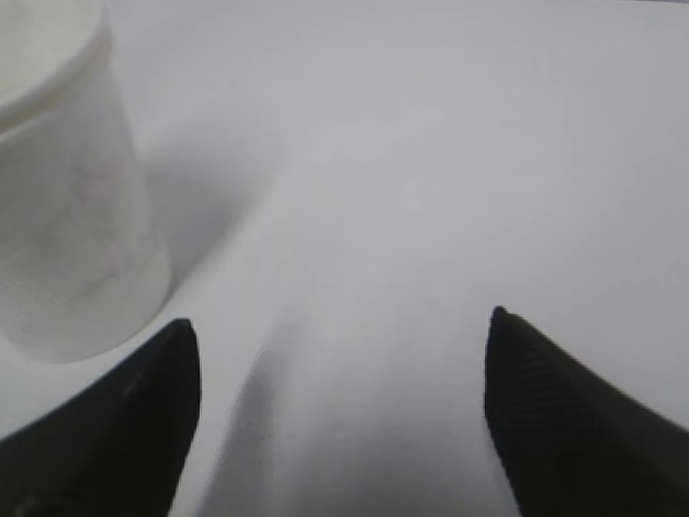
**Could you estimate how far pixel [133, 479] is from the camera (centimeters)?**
8.7 cm

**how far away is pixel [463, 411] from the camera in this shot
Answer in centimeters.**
14.6 cm

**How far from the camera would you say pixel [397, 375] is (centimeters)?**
15.5 cm

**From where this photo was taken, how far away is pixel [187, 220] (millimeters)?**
211 mm

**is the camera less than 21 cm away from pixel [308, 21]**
No

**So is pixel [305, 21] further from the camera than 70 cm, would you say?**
No

